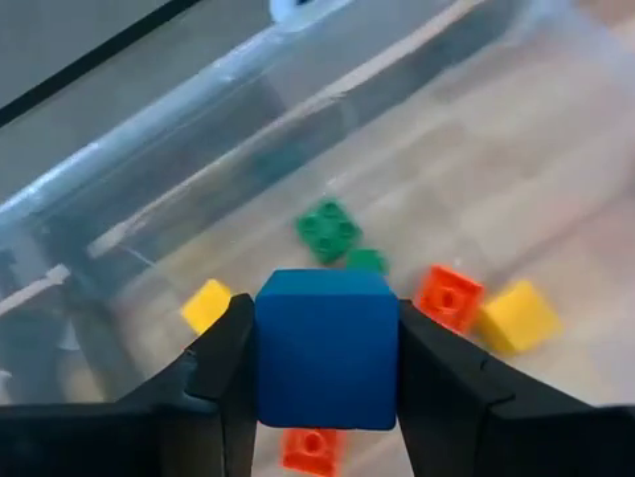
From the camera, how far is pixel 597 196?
28.2 centimetres

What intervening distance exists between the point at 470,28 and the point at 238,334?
300mm

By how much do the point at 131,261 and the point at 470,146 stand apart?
0.250m

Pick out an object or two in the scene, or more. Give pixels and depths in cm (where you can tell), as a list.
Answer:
- clear tub (32, 252)
- blue cube (326, 347): 8.9 cm

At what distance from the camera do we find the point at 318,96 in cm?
31.4

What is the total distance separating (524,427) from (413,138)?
0.886 ft

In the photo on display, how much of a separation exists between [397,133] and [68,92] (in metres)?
1.393

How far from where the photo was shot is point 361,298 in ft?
0.293

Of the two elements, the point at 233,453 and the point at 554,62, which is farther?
the point at 554,62

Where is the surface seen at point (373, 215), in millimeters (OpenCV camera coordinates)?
(37, -16, 293)

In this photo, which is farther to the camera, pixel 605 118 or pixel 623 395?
pixel 605 118

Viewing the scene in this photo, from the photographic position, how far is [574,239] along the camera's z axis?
0.277 m

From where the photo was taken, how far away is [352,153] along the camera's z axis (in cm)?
30.5

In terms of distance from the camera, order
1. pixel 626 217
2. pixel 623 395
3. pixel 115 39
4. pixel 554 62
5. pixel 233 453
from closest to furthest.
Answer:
pixel 233 453, pixel 623 395, pixel 626 217, pixel 554 62, pixel 115 39

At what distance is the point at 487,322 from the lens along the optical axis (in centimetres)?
24.2

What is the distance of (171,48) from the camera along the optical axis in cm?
131.5

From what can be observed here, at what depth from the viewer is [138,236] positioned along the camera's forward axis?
0.995ft

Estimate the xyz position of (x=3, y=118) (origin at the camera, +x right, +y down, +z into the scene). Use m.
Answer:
(-1.042, -0.398, 1.340)
